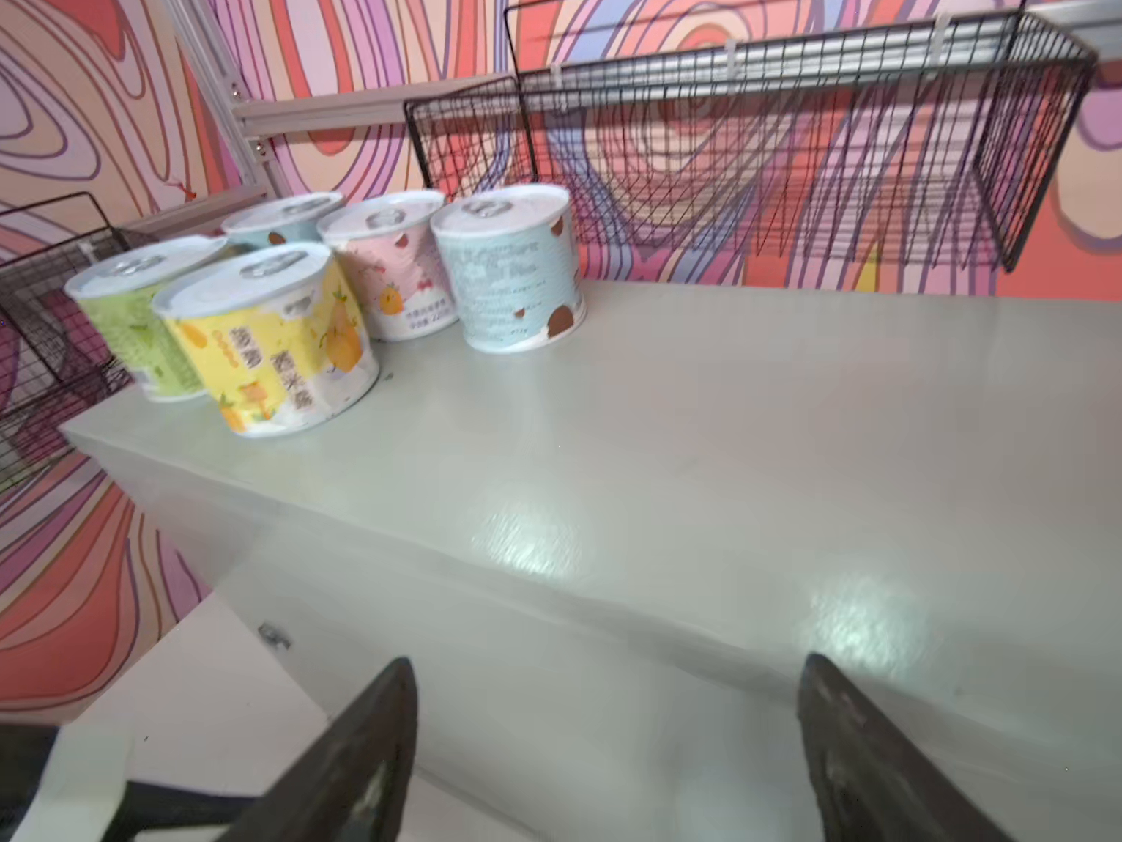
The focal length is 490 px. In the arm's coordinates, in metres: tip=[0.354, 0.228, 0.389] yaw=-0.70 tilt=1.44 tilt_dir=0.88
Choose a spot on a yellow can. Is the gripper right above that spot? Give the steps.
Yellow can: pixel (264, 318)
Going straight down, the gripper lands at: (611, 763)
Gap right in the picture ≈ -0.137 m
Gap up in the picture ≈ 0.144 m
Picture right, in the arm's axes = (cos(yaw), sin(yaw)) = (cos(-0.70), sin(-0.70)) = (0.765, -0.644)
Picture up, in the arm's axes = (-sin(yaw), cos(yaw)) = (0.644, 0.765)
Move = gap right · picture right + gap up · picture up = -0.137 · (0.765, -0.644) + 0.144 · (0.644, 0.765) = (-0.012, 0.198) m
New position = tip + move = (0.354, 0.228) + (-0.012, 0.198) = (0.342, 0.426) m
Length of the move = √((-0.012)² + 0.198²) = 0.198 m
Lined up (within 0.02 m)? 0.198 ≥ 0.02, so no
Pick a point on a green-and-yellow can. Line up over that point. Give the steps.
Green-and-yellow can: pixel (112, 290)
Going straight down, the gripper lands at: (611, 763)
Gap right in the picture ≈ -0.234 m
Gap up in the picture ≈ 0.183 m
Picture right, in the arm's axes = (cos(yaw), sin(yaw)) = (cos(-0.70), sin(-0.70)) = (0.765, -0.644)
Picture up, in the arm's axes = (-sin(yaw), cos(yaw)) = (0.644, 0.765)
Move = gap right · picture right + gap up · picture up = -0.234 · (0.765, -0.644) + 0.183 · (0.644, 0.765) = (-0.061, 0.291) m
New position = tip + move = (0.354, 0.228) + (-0.061, 0.291) = (0.293, 0.519) m
Length of the move = √((-0.061)² + 0.291²) = 0.297 m
Lined up before the move (within 0.02 m)? 0.297 ≥ 0.02, so no
